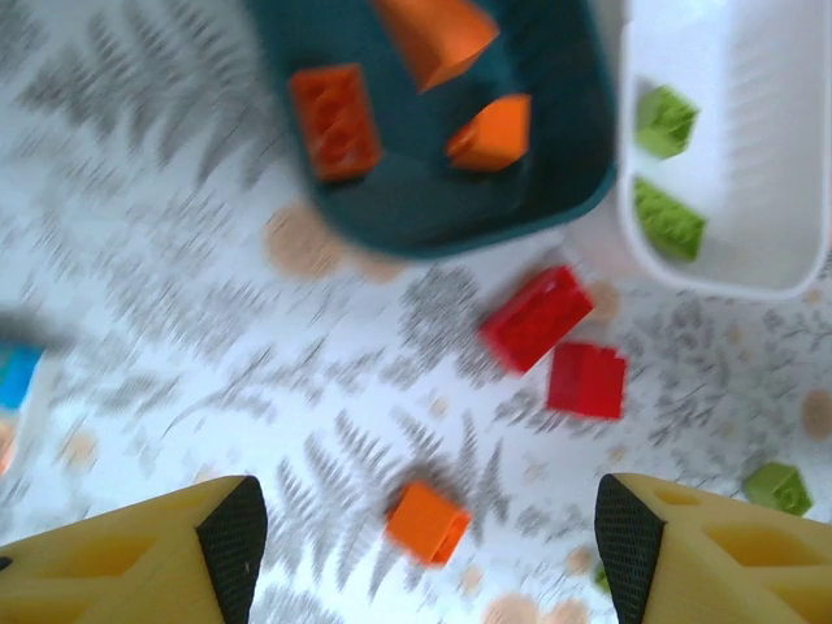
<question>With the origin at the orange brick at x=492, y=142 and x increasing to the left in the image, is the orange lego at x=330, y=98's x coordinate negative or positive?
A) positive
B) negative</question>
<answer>A)</answer>
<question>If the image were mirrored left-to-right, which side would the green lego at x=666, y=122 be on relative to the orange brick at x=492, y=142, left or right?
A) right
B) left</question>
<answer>B)</answer>
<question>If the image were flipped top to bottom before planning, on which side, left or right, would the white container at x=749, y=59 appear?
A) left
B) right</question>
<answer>B)</answer>
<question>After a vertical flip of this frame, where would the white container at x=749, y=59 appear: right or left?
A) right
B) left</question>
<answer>A)</answer>
